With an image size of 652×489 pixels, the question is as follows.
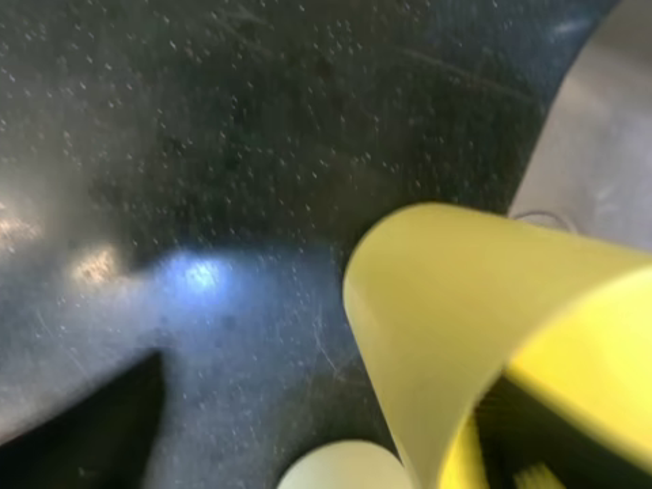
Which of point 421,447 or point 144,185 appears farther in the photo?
point 144,185

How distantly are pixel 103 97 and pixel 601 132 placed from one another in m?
0.177

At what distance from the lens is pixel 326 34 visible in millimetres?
128

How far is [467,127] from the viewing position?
15.3 centimetres

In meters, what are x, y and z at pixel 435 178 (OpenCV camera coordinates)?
(0.038, -0.023, 0.156)

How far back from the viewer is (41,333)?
0.127 m

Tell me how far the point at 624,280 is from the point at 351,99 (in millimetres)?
90

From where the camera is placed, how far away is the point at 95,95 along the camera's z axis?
11.3 cm

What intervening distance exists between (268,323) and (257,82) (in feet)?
0.260

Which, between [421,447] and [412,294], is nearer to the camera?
[421,447]

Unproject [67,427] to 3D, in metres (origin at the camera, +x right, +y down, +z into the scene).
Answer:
(-0.042, 0.030, 0.068)

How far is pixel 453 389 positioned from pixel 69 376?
0.388ft

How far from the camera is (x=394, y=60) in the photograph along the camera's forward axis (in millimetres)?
137

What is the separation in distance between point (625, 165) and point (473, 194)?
7.5 cm

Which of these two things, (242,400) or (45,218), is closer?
(45,218)

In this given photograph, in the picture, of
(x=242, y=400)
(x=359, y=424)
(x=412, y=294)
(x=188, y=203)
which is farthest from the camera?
(x=359, y=424)

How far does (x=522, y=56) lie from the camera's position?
0.151 meters

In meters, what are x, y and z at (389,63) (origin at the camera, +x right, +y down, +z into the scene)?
(0.019, -0.056, 0.137)

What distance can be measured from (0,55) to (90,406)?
89 millimetres

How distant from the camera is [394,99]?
0.141 metres

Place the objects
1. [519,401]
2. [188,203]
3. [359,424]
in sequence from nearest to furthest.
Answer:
[519,401]
[188,203]
[359,424]

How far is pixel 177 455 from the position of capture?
6.17 inches

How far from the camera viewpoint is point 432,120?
149 mm
